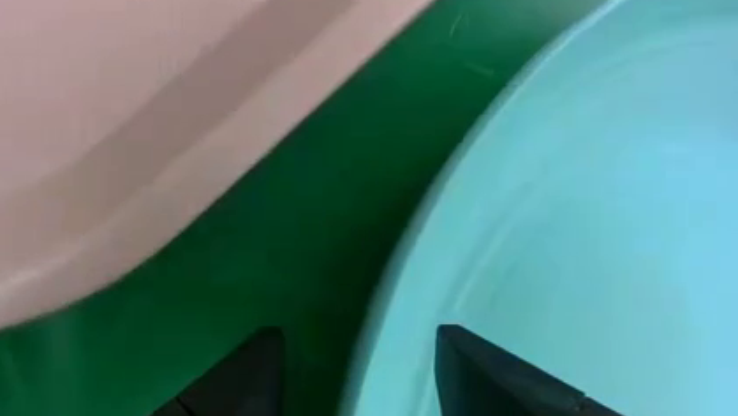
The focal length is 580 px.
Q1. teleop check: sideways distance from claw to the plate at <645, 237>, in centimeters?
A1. 7.4 cm to the right.

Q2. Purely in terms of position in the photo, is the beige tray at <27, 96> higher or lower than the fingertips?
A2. The beige tray at <27, 96> is higher in the photo.

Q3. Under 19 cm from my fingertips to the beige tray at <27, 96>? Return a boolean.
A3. true

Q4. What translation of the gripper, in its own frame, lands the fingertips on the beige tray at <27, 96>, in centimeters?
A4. Move the gripper 6.7 cm to the left, 4.6 cm up and 2.0 cm forward.

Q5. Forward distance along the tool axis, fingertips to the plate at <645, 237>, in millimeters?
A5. 46 mm along the approach axis.

